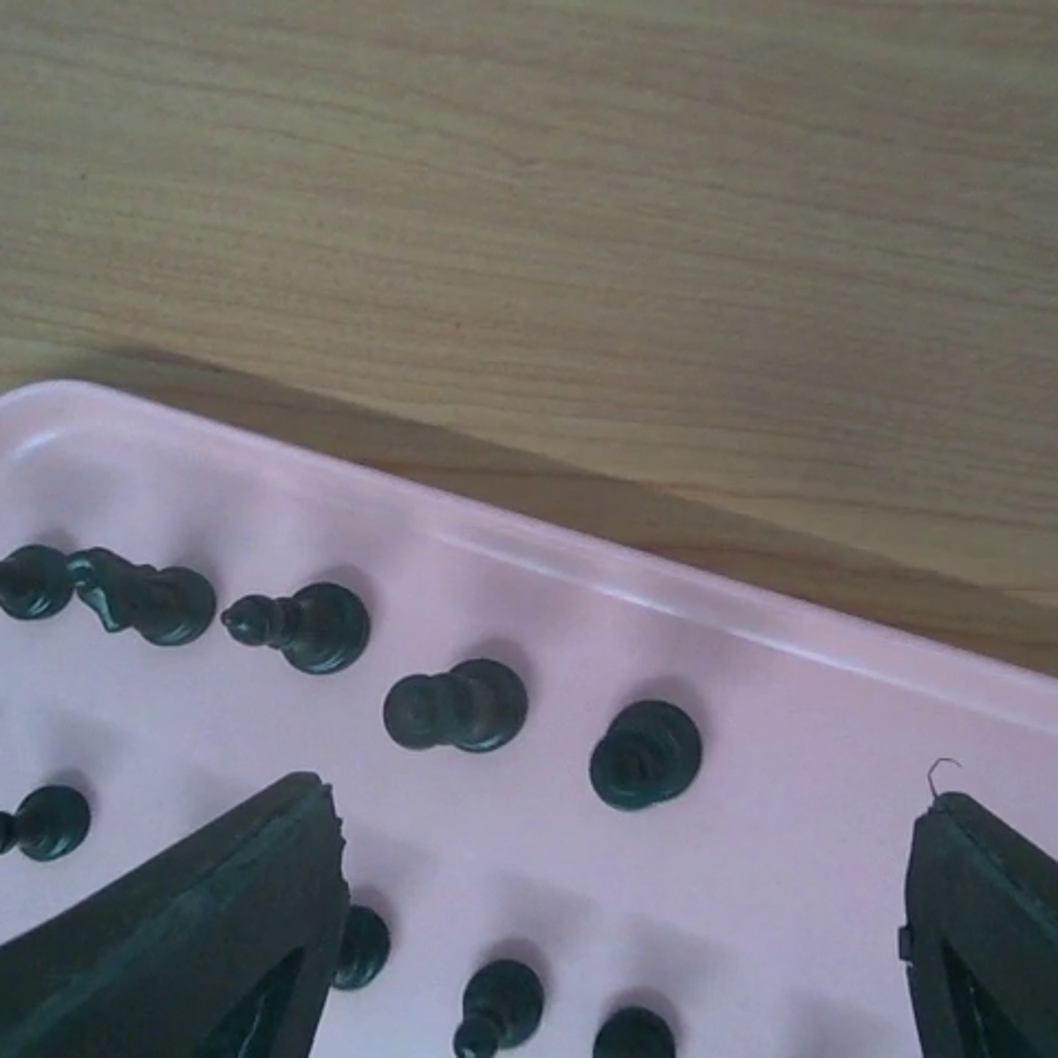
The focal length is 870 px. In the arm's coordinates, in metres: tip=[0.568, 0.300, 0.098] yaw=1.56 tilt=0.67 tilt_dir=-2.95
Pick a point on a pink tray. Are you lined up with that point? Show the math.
Pink tray: pixel (741, 902)
Where the gripper would land if it went straight down: (693, 781)
Offset right in the image ≈ 0.008 m
Offset up in the image ≈ -0.023 m
Image right, in the arm's axes = (cos(yaw), sin(yaw)) = (cos(1.56), sin(1.56)) = (0.011, 1.000)
Image up, in the arm's axes = (-sin(yaw), cos(yaw)) = (-1.000, 0.011)
Move = offset right * image right + offset up * image up = 0.008 * (0.011, 1.000) + (-0.023) * (-1.000, 0.011) = (0.023, 0.008) m
New position = tip + move = (0.568, 0.300) + (0.023, 0.008) = (0.591, 0.308) m
Distance to move = sqrt(0.023^2 + 0.008^2) = 0.024 m
Lined up (within 0.02 m)? 0.024 >= 0.02, so no
